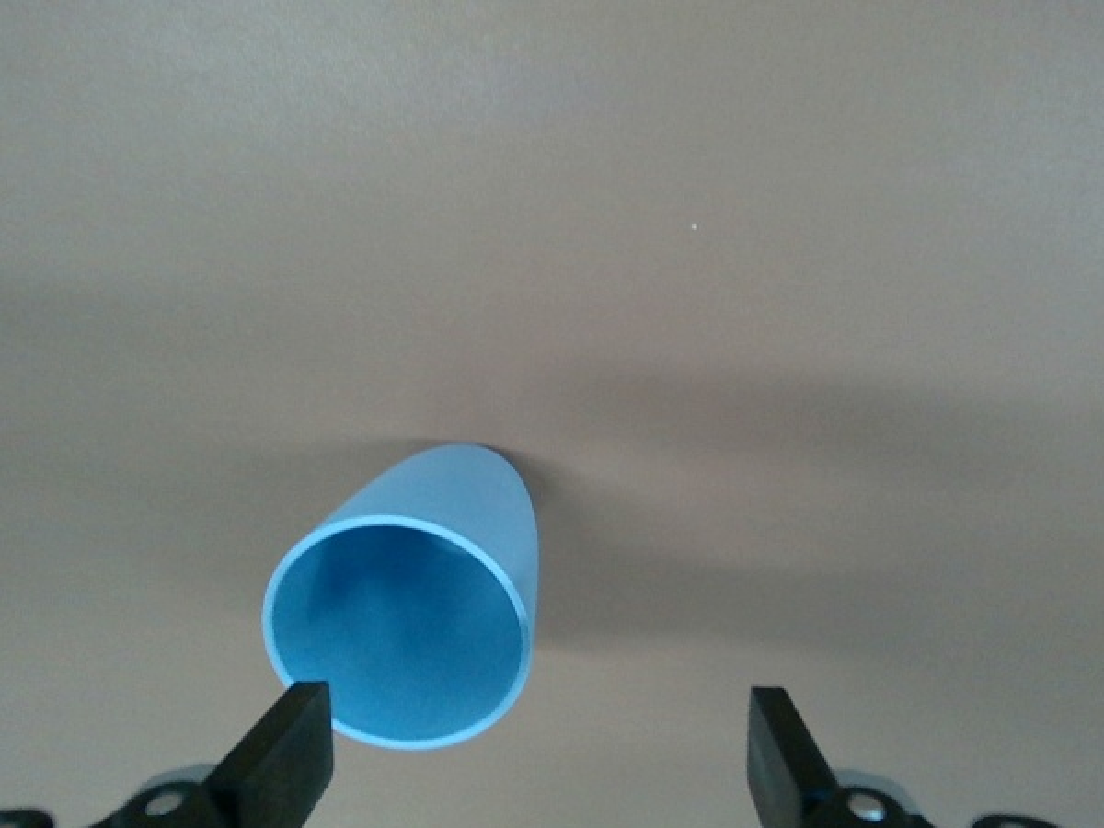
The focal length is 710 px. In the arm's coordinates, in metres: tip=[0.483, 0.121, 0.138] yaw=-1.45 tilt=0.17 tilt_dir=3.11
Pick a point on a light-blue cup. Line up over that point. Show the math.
Light-blue cup: at (402, 606)
Going straight down, the gripper lands at: (572, 490)
Error right in the picture ≈ -0.062 m
Error up in the picture ≈ -0.029 m
Picture right, in the arm's axes = (cos(yaw), sin(yaw)) = (cos(-1.45), sin(-1.45)) = (0.121, -0.993)
Picture up, in the arm's axes = (-sin(yaw), cos(yaw)) = (0.993, 0.121)
Move = error right * picture right + error up * picture up = -0.062 * (0.121, -0.993) + (-0.029) * (0.993, 0.121) = (-0.036, 0.058) m
New position = tip + move = (0.483, 0.121) + (-0.036, 0.058) = (0.447, 0.179) m
Length of the move = sqrt((-0.036)^2 + 0.058^2) = 0.068 m
Lined up to begin with (within 0.02 m)? 0.068 >= 0.02, so no
